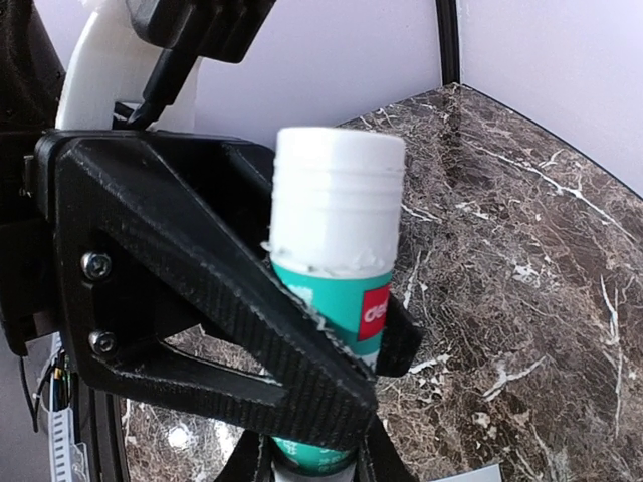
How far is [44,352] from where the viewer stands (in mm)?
387

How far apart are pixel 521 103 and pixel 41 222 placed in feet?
2.184

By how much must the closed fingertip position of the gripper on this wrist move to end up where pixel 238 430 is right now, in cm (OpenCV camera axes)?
(-6.8, 12.1, 18.5)

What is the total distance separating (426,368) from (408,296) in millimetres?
78

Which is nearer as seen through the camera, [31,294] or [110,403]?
[31,294]

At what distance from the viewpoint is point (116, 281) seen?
0.222 feet

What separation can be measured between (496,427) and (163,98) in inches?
12.13

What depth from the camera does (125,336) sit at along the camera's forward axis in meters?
0.073

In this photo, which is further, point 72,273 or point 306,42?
point 306,42

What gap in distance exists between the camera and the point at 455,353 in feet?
0.920

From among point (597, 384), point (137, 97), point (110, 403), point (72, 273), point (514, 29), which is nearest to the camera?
point (72, 273)

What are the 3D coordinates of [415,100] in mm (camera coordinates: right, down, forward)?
(192, -261, 584)

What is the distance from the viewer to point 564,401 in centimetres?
22.0

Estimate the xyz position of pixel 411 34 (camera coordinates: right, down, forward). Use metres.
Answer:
(0.191, -0.399, 0.563)

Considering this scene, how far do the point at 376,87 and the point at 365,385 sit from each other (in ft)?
2.159

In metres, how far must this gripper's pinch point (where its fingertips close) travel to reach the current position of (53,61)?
0.172

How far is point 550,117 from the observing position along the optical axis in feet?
1.498

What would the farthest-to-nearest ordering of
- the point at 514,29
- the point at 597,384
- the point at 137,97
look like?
the point at 514,29
the point at 597,384
the point at 137,97

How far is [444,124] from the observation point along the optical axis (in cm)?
51.4

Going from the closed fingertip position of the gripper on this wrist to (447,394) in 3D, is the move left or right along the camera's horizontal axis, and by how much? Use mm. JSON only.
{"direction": "right", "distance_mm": 115}

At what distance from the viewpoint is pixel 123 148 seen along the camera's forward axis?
2.62 inches

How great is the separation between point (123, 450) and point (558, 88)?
758 millimetres

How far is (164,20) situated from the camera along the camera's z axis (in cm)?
6.7

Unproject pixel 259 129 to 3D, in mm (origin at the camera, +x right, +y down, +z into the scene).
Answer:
(-93, -199, 582)

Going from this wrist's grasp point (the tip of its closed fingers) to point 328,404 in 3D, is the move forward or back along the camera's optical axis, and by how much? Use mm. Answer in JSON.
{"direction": "back", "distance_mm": 40}

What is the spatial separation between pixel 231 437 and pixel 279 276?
284mm

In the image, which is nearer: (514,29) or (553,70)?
(553,70)
